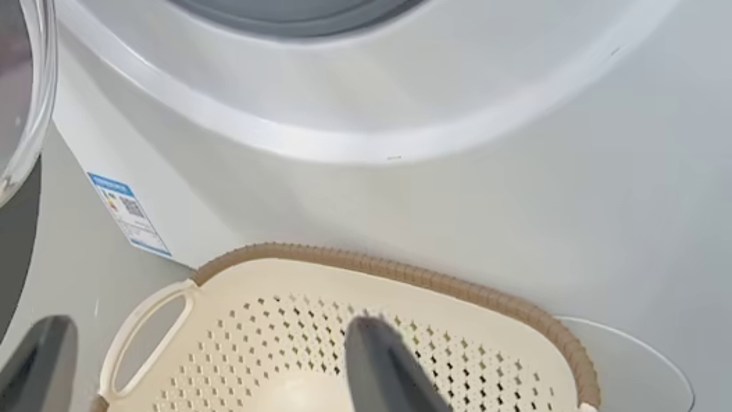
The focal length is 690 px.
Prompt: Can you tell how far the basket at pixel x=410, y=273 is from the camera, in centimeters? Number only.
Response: 46.6

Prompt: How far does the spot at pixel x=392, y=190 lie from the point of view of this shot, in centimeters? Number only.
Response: 42.8

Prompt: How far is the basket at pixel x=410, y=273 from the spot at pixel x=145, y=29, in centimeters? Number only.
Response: 24.3

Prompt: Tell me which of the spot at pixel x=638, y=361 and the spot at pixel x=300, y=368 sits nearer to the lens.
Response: spot at pixel x=638, y=361

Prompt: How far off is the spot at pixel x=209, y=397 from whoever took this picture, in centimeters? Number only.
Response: 52.5

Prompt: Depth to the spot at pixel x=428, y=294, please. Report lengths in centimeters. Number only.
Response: 46.8

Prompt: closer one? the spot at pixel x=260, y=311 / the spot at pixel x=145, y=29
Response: spot at pixel x=145, y=29

